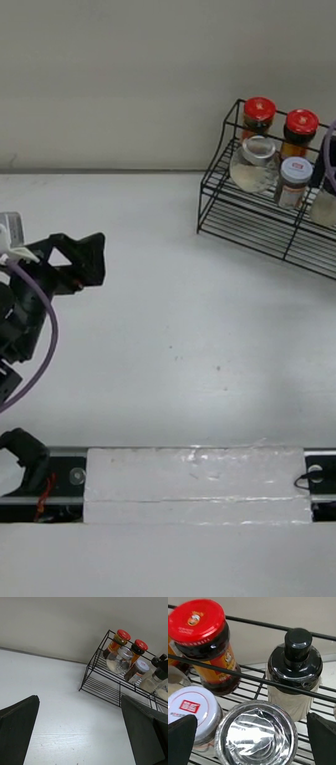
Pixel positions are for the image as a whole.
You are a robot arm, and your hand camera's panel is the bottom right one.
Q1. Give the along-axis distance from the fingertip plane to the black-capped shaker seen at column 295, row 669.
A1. Close to 6.0 cm.

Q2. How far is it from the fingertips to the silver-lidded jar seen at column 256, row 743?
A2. Estimated at 2.5 cm.

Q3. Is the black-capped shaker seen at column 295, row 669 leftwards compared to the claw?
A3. no

